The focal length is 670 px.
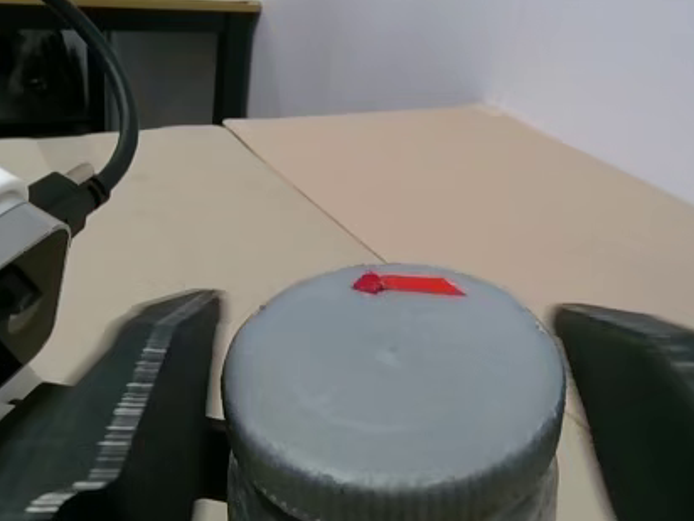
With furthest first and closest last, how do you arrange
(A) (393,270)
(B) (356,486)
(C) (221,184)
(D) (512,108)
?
(D) (512,108), (C) (221,184), (A) (393,270), (B) (356,486)

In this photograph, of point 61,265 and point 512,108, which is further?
point 512,108

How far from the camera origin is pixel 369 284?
9.9 centimetres

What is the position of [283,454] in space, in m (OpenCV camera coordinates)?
(-0.007, 0.021, 0.073)

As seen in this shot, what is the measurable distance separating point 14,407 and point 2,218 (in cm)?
5.5

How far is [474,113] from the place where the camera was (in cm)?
85.0

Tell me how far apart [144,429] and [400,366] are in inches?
1.29

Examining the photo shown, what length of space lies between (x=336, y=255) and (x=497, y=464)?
410mm

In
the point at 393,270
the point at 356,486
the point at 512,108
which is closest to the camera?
the point at 356,486

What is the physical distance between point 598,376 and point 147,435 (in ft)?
0.19

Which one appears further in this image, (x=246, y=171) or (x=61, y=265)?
(x=246, y=171)

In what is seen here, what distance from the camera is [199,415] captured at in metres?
0.08

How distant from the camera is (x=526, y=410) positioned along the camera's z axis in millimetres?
78

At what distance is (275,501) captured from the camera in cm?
7.5

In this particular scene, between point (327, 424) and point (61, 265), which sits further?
point (61, 265)

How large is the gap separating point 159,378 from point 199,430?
0.050 ft

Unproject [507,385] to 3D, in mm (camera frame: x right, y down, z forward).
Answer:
(20, 15, 82)

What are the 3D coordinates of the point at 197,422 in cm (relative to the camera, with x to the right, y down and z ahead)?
(-1.9, 2.0, 8.4)

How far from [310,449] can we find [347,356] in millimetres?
16

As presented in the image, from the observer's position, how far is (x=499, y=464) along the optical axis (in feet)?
0.24

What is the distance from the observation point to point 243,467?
0.257ft

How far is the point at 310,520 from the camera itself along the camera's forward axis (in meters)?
0.07

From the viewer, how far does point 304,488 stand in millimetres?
71
